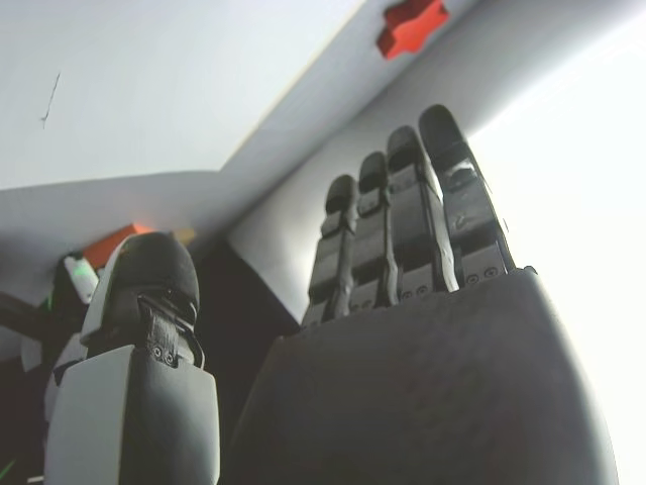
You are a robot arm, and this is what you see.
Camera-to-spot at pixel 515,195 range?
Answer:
0.364 m
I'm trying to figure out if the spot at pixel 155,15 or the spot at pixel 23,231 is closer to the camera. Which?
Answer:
the spot at pixel 155,15
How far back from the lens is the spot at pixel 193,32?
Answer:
0.162 m
